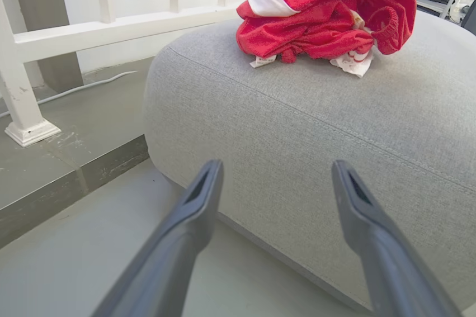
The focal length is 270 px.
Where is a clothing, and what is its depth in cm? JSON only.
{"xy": [325, 17], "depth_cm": 33.1}
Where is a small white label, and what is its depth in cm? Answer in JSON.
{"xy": [356, 62], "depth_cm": 35.1}
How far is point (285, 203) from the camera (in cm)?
35.0
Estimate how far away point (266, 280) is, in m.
0.478
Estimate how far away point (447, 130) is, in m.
0.305
